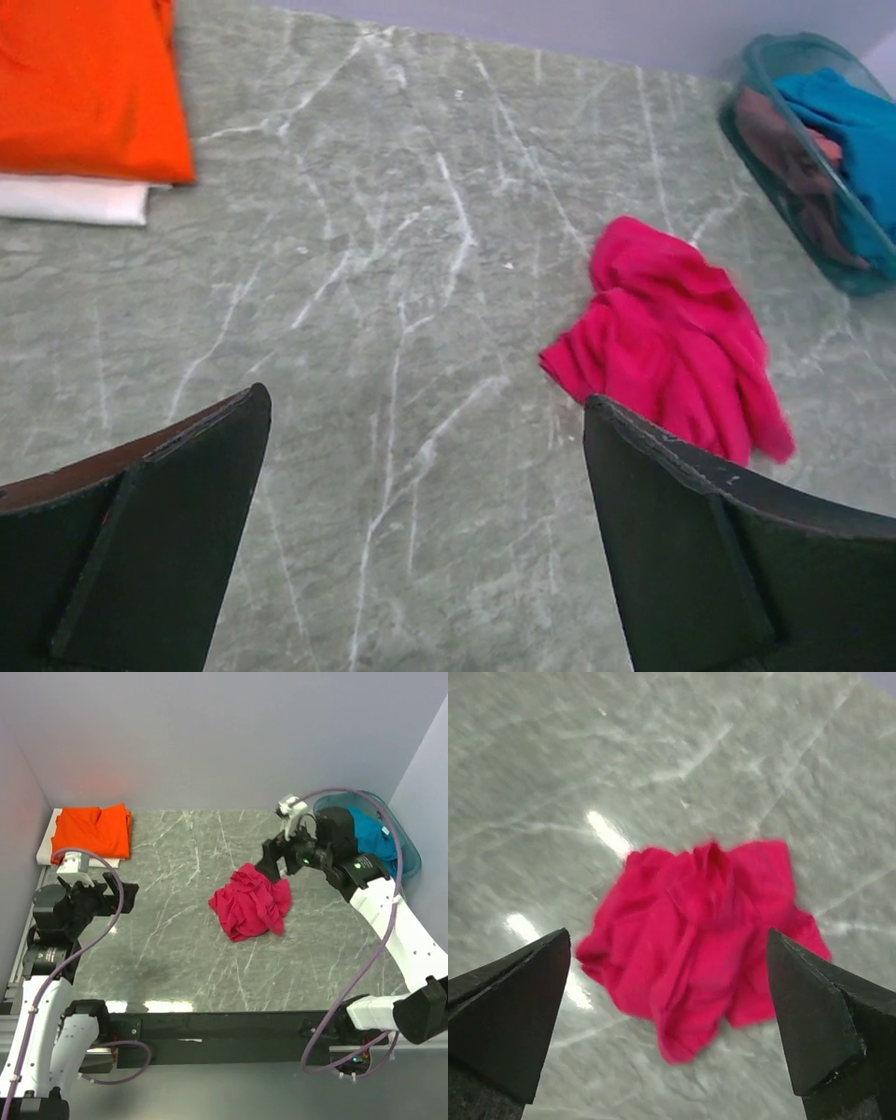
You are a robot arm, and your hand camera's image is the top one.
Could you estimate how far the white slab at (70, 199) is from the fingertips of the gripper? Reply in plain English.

About 0.342 meters from the white slab at (70, 199).

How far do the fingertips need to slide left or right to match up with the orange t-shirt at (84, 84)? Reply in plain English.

Roughly 0.239 meters left for the orange t-shirt at (84, 84).

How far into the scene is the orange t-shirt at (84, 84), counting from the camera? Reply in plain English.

Around 0.361 meters.

